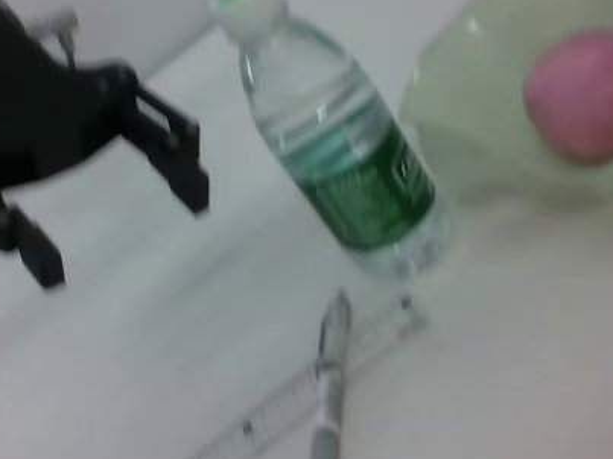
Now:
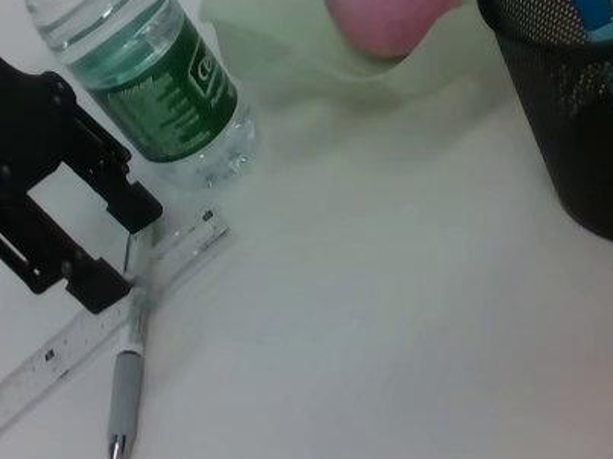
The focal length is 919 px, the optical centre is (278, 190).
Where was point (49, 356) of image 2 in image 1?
[247, 429]
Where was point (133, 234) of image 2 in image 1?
[328, 319]
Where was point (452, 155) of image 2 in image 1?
out of view
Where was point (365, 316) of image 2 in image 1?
[568, 412]
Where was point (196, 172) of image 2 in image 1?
[393, 262]
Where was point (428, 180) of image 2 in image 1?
out of view
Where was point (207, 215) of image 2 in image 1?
[405, 302]
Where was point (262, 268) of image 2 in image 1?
[458, 358]
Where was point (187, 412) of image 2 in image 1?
out of view
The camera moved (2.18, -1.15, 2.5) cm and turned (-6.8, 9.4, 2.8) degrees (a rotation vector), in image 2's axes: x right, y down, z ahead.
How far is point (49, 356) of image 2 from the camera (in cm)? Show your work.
Same point in image 1: (247, 429)
Lens distortion: small
With the camera's turn undone = (247, 429) rotated by (6.8, -9.4, -2.8) degrees = (105, 323)
Shift in x = 105 - 49 = 56 px
Pixels from centre = 105 - 278 = -173 px
Depth = (focal length · move right - pixels from centre · move ahead) / shift = (919 · 2.18 - (-173) · 2.5) / 56 = (2003.42 - (-432.5)) / 56 = 2435.92 / 56 = 43.5 cm
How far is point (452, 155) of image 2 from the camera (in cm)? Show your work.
Same point in image 1: out of view, so can't triangulate
Depth ≈ 40.7 cm
